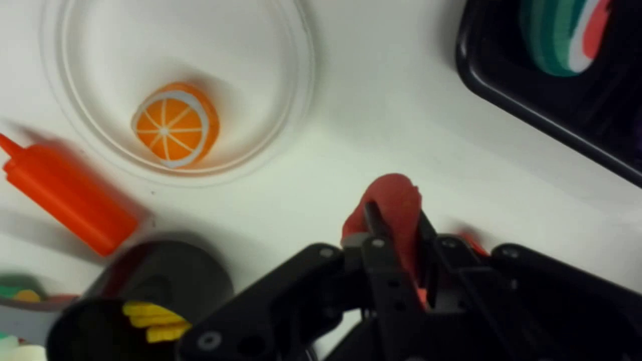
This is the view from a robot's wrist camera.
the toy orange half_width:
5 cm
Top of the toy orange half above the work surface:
5 cm
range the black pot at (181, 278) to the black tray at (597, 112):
34 cm
